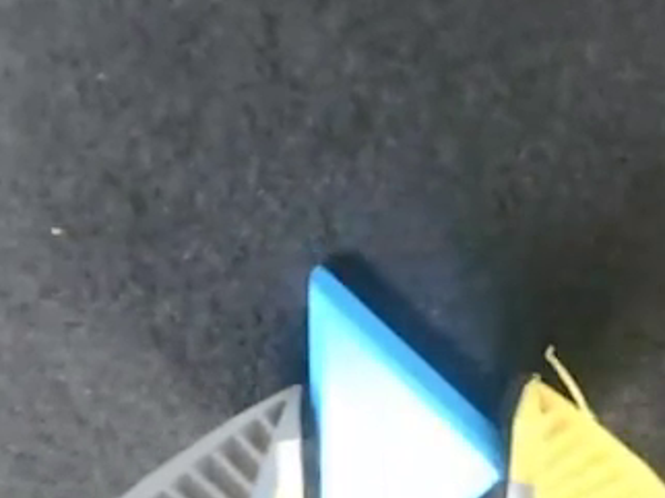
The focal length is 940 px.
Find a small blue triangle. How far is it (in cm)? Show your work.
Position in the image: (407, 451)
Edges: (318, 441), (500, 438)
Size in the image = sqrt((500 - 318)^2 + (441 - 438)^2) = 182 px
True size ≈ 2.2 cm
Distance = focal length * true size / size in the image = 940 * 2.2 / 182 = 11.4 cm
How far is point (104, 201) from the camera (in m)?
0.101
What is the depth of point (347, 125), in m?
0.097
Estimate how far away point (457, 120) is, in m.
0.096
